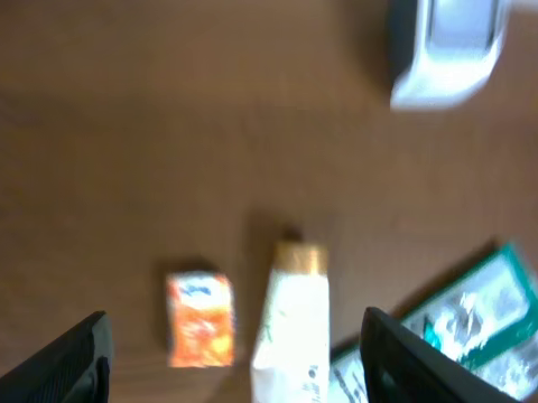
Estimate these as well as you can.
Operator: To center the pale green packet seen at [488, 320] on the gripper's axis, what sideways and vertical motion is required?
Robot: It's 0.250 meters right and 0.193 meters down in the gripper's frame.
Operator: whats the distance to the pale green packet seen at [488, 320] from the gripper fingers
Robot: Something like 0.374 meters.
